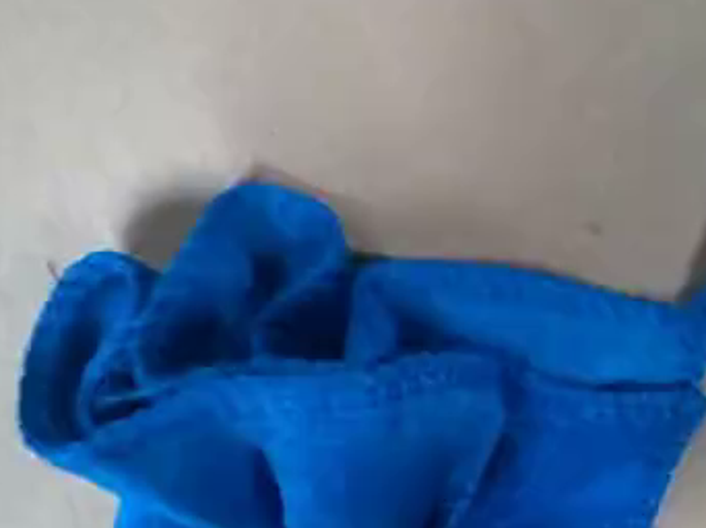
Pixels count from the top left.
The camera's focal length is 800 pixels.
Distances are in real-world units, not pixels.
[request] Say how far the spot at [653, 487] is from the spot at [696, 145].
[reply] 6.2 centimeters
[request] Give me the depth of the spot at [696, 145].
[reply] 12.3 centimeters
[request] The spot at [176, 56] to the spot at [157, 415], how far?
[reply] 5.7 centimeters
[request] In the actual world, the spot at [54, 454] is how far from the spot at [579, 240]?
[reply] 9.2 centimeters
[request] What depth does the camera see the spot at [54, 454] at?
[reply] 13.0 centimeters
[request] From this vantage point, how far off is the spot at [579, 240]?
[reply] 13.1 centimeters
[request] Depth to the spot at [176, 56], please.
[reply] 13.2 centimeters
